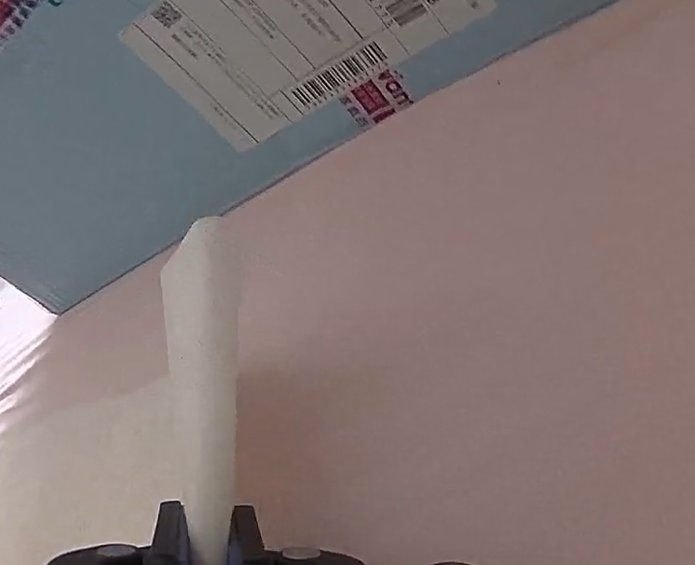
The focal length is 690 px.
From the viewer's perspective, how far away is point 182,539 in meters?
0.104

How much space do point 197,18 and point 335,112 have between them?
0.059 metres

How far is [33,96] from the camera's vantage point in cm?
24.8

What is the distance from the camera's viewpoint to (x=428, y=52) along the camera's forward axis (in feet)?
0.737

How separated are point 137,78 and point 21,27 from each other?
0.159 ft

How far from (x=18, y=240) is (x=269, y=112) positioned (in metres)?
0.146

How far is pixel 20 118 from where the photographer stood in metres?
0.256

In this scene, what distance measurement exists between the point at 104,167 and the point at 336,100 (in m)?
0.102

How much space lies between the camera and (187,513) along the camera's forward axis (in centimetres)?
11.0

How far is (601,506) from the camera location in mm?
113

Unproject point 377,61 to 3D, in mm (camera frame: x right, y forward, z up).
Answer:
(12, 229, 75)

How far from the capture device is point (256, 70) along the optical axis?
0.236 meters

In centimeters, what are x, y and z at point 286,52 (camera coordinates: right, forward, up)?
(-1.9, 23.0, 7.9)

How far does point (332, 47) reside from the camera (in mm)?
227

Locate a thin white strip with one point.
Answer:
(203,364)
